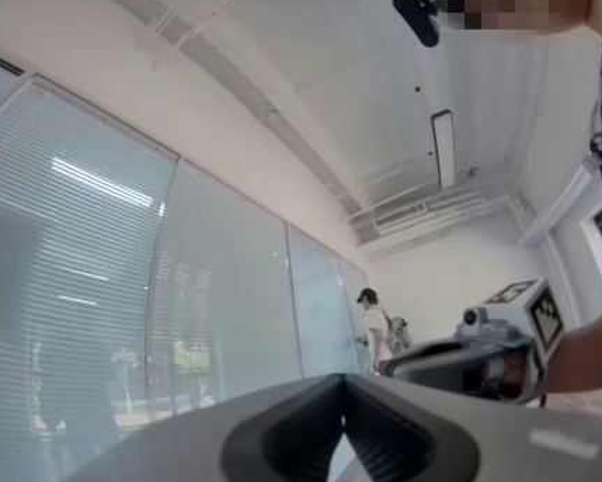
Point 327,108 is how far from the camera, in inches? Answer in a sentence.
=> From where the picture was taken, point 327,108 is about 87.2 inches away.
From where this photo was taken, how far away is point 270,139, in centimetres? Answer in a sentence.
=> The distance between the lens and point 270,139 is 237.3 centimetres.
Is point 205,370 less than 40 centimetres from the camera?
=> no
